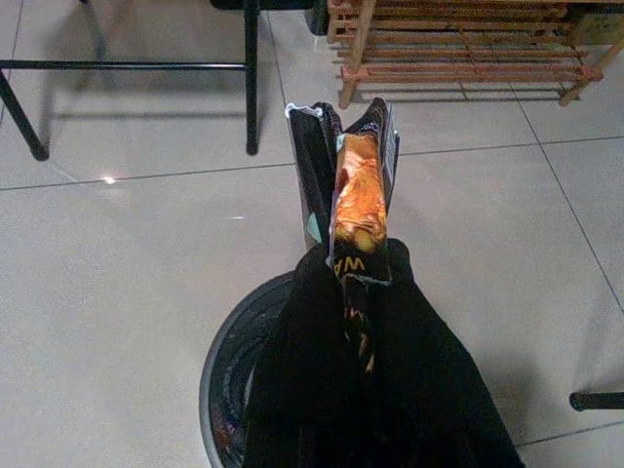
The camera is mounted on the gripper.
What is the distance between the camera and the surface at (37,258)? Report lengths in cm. 63.5
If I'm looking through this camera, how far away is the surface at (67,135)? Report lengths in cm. 72.5
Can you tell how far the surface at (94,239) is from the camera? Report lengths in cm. 65.8
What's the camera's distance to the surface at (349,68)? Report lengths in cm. 74.5
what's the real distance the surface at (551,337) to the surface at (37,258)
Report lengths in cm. 87.1
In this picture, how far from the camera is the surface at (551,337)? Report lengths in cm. 68.1
